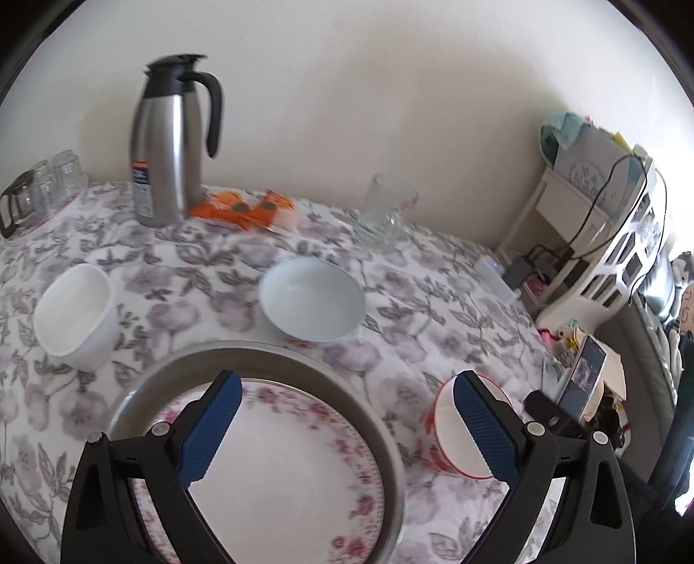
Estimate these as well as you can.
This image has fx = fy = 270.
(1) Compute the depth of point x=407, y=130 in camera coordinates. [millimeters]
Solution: 446
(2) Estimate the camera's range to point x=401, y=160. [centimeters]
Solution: 49.4
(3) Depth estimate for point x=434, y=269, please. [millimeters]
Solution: 468
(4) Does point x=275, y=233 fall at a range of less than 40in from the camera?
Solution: Yes
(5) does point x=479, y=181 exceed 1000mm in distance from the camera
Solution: No
